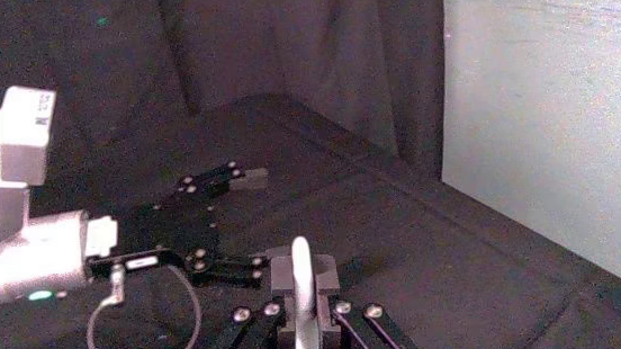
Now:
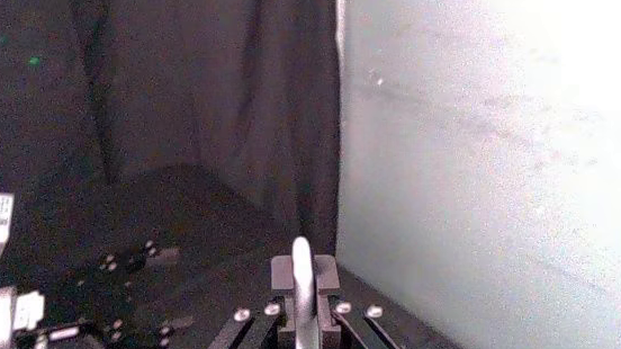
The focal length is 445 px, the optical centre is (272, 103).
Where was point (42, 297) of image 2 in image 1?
[114, 222]
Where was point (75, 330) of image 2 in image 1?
[154, 259]
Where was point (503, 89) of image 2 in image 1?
out of view
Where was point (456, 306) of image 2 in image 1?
[596, 242]
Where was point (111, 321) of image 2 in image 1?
[193, 250]
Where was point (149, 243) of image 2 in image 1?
[231, 164]
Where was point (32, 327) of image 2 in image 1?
[105, 254]
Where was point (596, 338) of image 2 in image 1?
out of view
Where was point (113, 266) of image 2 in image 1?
[192, 188]
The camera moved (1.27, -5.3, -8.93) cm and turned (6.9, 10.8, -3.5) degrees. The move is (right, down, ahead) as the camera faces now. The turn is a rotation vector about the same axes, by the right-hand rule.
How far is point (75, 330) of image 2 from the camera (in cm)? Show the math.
Same point in image 1: (154, 259)
Lens distortion: small
Without the rotation = (154, 259) rotated by (-6.9, -10.8, 3.5) degrees = (36, 326)
Disparity in x = 36 - 75 = -39 px
Pixels from centre = 36 - 272 = -236 px
Depth = (focal length × move right - pixels from centre × move ahead) / disparity = (445 × 1.27 - (-236) × (-8.93)) / (-39) = (565.15 - 2107.48) / (-39) = -1542.33 / (-39) = 39.5 cm
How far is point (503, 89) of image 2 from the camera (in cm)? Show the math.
Same point in image 1: out of view, so can't triangulate
Depth by eye ≈ 69.6 cm
